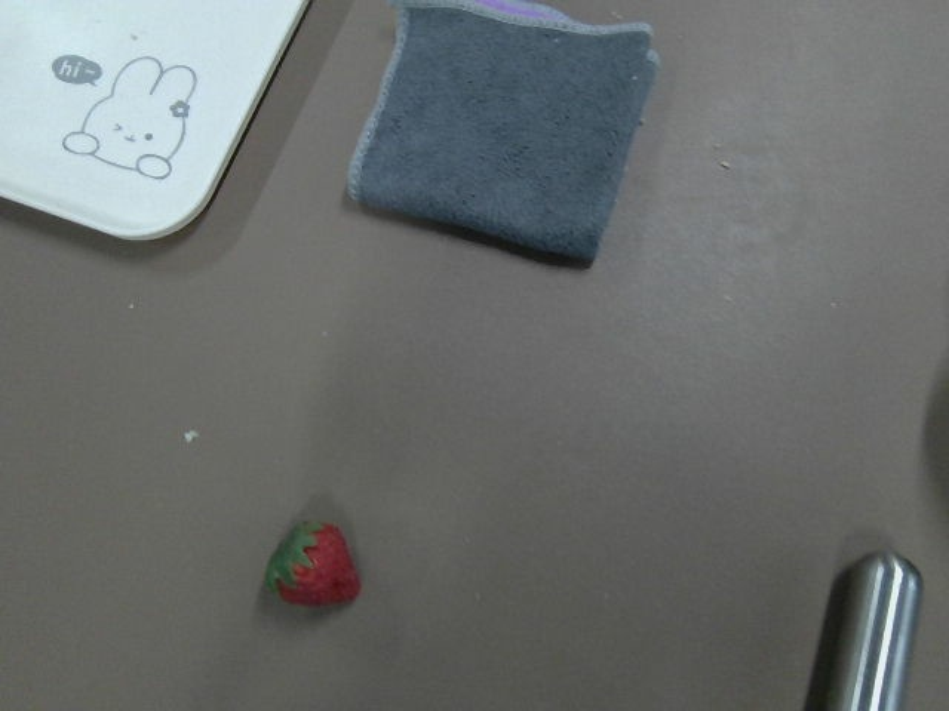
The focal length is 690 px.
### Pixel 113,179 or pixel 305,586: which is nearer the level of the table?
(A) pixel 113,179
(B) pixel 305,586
(A)

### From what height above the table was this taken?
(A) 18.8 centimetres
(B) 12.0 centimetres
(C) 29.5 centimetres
(C)

